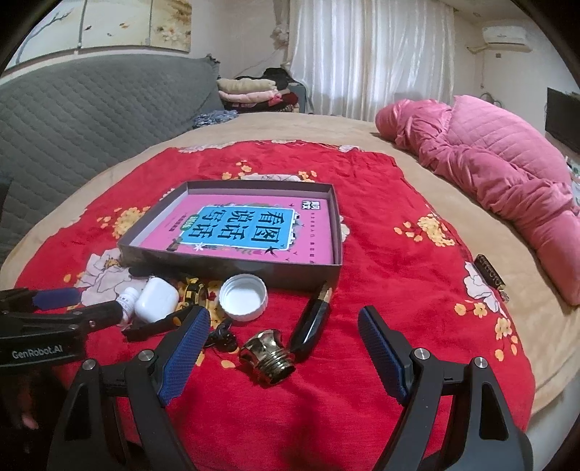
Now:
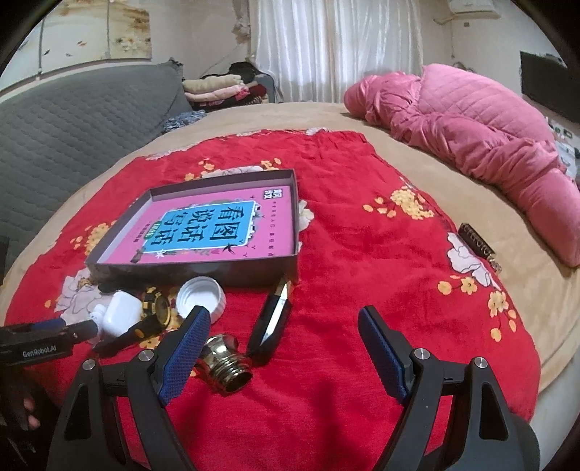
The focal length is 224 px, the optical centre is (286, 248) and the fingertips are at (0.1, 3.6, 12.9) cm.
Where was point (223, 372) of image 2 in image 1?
[272, 365]
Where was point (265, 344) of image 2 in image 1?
[308, 342]
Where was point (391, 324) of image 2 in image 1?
[414, 336]
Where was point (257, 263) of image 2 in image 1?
[299, 268]
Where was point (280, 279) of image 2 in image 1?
[322, 285]
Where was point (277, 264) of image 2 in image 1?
[319, 272]
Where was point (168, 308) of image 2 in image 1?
[207, 300]
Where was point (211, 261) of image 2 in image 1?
[253, 261]
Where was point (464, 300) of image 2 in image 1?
[475, 322]
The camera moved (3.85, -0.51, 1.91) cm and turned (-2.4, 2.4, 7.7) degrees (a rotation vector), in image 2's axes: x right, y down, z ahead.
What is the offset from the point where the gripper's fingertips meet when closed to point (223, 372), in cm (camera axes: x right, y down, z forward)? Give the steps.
Match in image 1: (272, 365)
Lens distortion: too large to triangulate
Estimated depth ≈ 13.5 cm
Right of the camera ≈ -4.4 cm
Down from the camera ≈ 8.7 cm
From the fingertips = (right, down, depth) − fingertips = (-4.4, 8.7, 13.5) − (0.1, 3.6, 12.9) = (-4.5, 5.1, 0.6) cm
Between the fingers? no
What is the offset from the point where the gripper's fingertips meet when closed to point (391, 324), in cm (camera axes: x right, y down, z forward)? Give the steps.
Match in image 1: (414, 336)
Lens distortion: too large to triangulate
Estimated depth ≈ 17.9 cm
Right of the camera ≈ 9.5 cm
Down from the camera ≈ 6.9 cm
From the fingertips = (right, down, depth) − fingertips = (9.5, 6.9, 17.9) − (0.1, 3.6, 12.9) = (9.4, 3.3, 5.0) cm
Between the fingers? no
